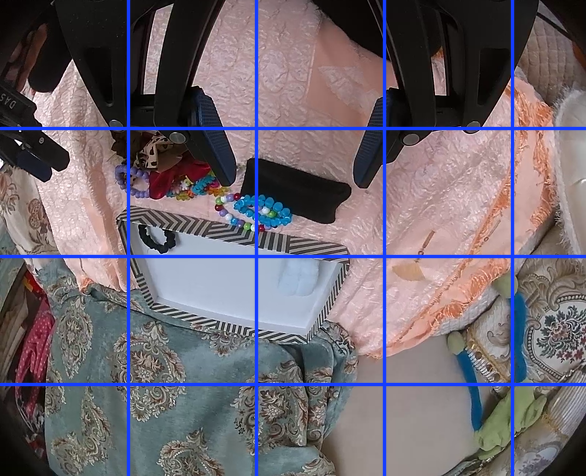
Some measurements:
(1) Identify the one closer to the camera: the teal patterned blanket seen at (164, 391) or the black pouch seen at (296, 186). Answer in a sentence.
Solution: Looking at the teal patterned blanket seen at (164, 391) and the black pouch seen at (296, 186), the camera sits closer to the black pouch.
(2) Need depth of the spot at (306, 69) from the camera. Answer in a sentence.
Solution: Measured from the camera, the spot at (306, 69) is 16.3 cm away.
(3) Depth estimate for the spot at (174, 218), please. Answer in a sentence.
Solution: Along the camera's viewing axis, the spot at (174, 218) is 26.6 cm out.
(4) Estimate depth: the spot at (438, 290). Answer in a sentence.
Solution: In this image, the depth of the spot at (438, 290) is roughly 34.2 cm.
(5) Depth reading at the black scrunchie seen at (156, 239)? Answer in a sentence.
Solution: The distance between the lens and the black scrunchie seen at (156, 239) is 30.4 cm.
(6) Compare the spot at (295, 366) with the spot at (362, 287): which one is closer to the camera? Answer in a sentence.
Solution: Out of the spot at (295, 366) and the spot at (362, 287), closest to the camera is the spot at (362, 287).
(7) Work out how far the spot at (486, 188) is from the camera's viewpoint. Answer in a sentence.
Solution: The spot at (486, 188) has a depth from the camera of 21.7 cm.
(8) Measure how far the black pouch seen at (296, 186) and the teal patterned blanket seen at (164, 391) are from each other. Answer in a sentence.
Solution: The teal patterned blanket seen at (164, 391) lies at a distance from the black pouch seen at (296, 186) of about 50.4 cm.
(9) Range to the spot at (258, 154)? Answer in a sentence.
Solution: In this image, the depth of the spot at (258, 154) is roughly 22.0 cm.
